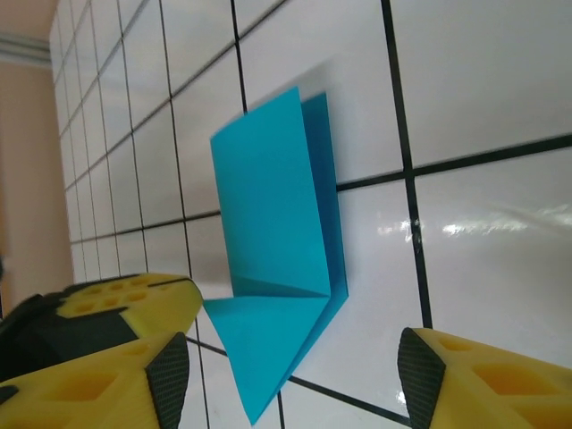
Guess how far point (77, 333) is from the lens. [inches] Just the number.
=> 5.9
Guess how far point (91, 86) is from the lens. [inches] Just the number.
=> 18.5
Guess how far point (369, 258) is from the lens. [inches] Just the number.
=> 6.0
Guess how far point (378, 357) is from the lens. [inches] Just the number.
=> 6.0
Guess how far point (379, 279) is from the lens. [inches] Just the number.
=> 5.9
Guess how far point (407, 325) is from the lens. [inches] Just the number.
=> 5.5
